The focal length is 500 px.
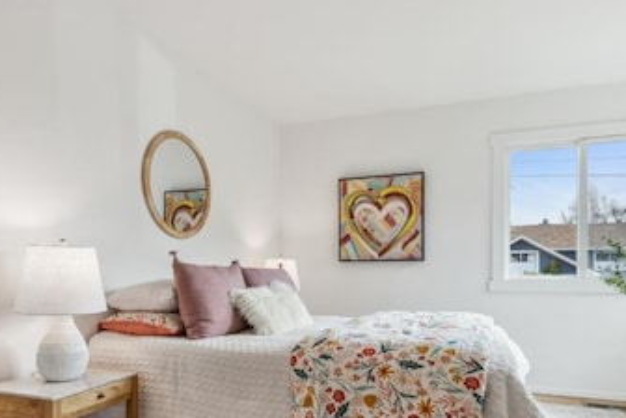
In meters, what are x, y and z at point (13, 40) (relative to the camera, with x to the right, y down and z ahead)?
(-1.31, -0.72, 2.30)

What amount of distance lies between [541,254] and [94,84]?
346 cm

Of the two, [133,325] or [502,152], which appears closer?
[133,325]

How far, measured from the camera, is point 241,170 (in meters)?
4.27

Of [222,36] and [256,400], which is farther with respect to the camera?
[222,36]

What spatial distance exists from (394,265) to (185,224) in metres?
1.93

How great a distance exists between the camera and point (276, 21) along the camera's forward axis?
3086mm

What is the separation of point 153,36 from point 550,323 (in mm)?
3530

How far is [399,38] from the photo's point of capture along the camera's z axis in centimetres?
328

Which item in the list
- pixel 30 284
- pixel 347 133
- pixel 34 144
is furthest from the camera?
pixel 347 133

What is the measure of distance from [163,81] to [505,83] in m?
2.51

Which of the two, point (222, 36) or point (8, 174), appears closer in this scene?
point (8, 174)

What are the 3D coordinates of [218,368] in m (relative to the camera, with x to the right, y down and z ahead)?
(-0.41, 0.70, 2.11)

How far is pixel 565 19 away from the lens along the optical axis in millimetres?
3072

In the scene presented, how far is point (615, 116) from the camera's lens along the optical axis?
13.2ft

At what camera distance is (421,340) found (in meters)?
1.96

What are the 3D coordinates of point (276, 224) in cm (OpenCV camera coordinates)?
(-35, 17, 481)

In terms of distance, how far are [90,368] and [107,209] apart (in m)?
0.87

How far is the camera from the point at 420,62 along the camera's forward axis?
11.9ft

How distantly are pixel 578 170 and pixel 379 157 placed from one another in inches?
63.3

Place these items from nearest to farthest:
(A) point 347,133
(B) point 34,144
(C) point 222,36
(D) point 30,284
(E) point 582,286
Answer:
(D) point 30,284
(B) point 34,144
(C) point 222,36
(E) point 582,286
(A) point 347,133

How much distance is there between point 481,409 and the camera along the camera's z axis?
167 centimetres

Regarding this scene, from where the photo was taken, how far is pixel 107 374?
2146 mm
